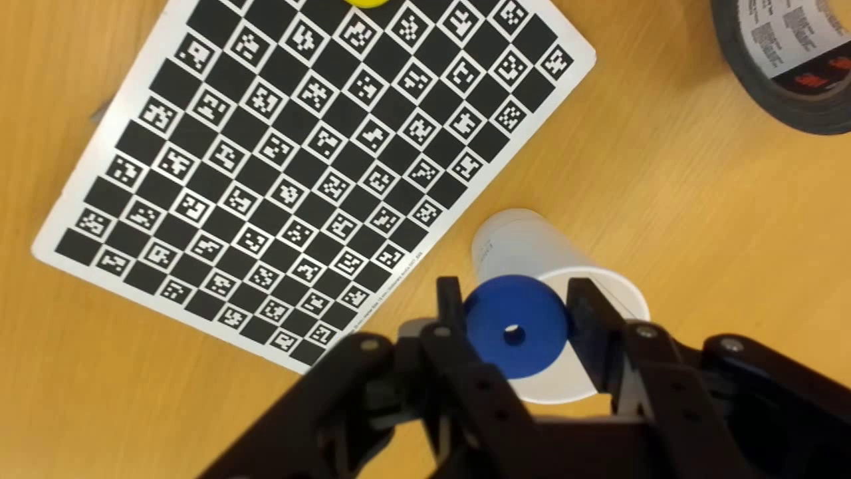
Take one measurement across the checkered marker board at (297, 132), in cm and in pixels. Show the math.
True size ≈ 19.9 cm
Edge pixels: (144, 46), (454, 220)
Apparent size = √((454 − 144)² + (220 − 46)²) = 355 px
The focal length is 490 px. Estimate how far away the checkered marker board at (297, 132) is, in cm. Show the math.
Depth = focal length × true size / apparent size = 490 × 19.9 / 355 = 27.5 cm
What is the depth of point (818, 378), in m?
0.11
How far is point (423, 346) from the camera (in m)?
0.12
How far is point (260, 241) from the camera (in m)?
0.31
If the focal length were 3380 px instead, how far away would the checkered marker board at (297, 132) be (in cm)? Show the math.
Depth = focal length × true size / apparent size = 3380 × 19.9 / 355 = 189.5 cm
